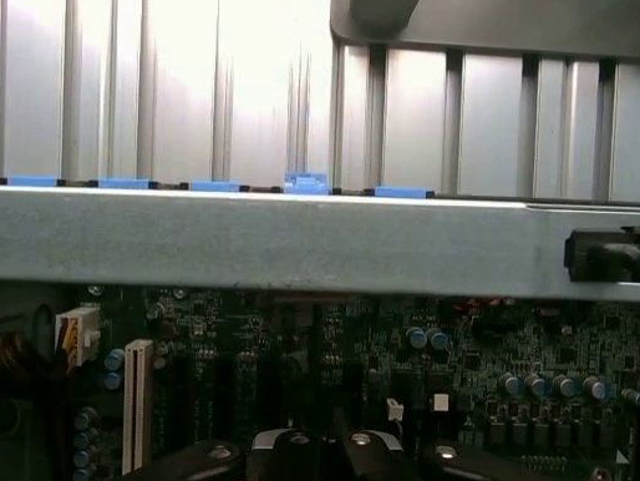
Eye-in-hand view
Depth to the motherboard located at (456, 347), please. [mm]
~239 mm

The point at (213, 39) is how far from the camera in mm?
~252 mm

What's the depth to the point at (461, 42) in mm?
~256 mm

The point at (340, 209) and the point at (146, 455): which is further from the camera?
the point at (146, 455)

